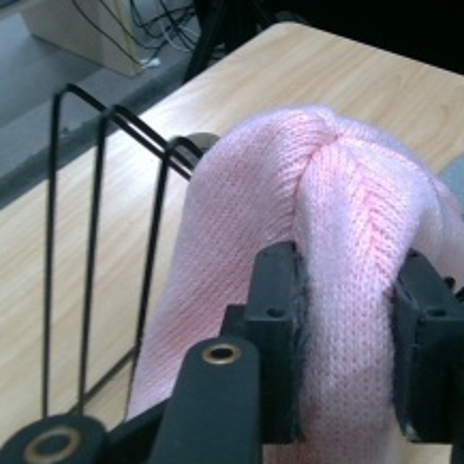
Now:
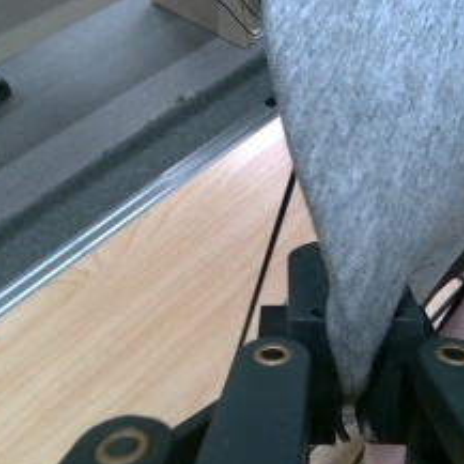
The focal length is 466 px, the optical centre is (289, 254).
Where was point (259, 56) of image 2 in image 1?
[148, 85]
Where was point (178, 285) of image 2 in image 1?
[0, 310]
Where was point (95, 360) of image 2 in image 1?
out of view
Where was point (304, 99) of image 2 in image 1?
moved
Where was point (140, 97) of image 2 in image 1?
[18, 131]
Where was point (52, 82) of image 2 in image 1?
out of view
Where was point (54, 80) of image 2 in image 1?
out of view
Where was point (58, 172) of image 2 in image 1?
out of view
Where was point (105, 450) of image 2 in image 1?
on the gripper
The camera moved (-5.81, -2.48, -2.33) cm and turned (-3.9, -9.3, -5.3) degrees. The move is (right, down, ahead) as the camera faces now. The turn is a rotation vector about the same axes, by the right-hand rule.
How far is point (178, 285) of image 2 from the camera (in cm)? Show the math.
In image 1: (0, 310)
Lens distortion: small
Corrected for the turn = (0, 310) rotated by (3.9, 9.3, 5.3) degrees = (95, 254)
Disparity in x = 95 − 178 = -83 px
Pixels from centre = 95 − 289 = -194 px
Depth = (focal length × move right − pixels from centre × move ahead) ÷ disparity = (466 × (-5.81) − (-194) × (-2.33)) ÷ (-83) = (-2707.46 − 452.02) ÷ (-83) = -3159.48 ÷ (-83) = 38.1 cm
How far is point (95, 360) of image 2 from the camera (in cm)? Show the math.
In image 1: out of view, so can't triangulate
Depth ≈ 34.1 cm
